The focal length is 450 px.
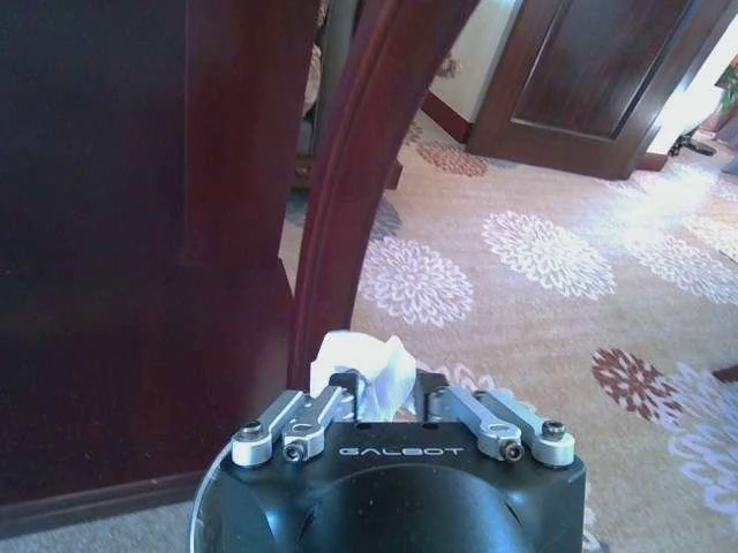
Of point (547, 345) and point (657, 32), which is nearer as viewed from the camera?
point (547, 345)

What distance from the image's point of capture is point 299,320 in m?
0.551

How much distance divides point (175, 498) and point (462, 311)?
28.07 inches

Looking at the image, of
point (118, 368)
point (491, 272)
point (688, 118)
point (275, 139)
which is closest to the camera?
point (118, 368)

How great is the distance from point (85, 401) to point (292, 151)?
0.498m

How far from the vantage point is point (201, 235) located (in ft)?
2.725

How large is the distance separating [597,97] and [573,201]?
46.0 centimetres

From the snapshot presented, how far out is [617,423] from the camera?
91.4 centimetres

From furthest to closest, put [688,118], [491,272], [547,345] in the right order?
[688,118], [491,272], [547,345]

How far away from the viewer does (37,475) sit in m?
0.532

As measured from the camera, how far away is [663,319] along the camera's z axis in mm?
1261

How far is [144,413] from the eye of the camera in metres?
0.619

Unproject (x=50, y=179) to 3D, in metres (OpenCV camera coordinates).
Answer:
(-0.493, -0.159, 0.701)

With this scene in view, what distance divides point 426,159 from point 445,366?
41.00 inches

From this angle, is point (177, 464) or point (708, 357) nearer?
point (177, 464)

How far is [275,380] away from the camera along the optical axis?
717 mm

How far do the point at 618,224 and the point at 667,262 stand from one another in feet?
0.737

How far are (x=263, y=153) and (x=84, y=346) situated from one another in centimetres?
41.4

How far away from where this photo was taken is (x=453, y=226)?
4.507ft

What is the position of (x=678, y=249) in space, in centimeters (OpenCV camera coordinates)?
(116.8, -11.4, 166.3)

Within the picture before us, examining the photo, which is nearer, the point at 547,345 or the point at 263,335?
the point at 263,335

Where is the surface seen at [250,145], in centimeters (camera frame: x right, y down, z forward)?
(-19.0, -22.6, 75.6)

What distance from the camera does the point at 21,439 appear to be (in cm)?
55.5
